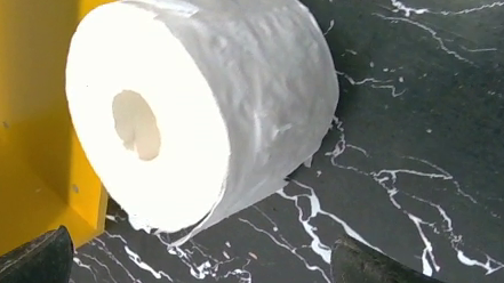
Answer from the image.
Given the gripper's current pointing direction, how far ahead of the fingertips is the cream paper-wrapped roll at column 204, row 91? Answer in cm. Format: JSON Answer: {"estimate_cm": 5.8}
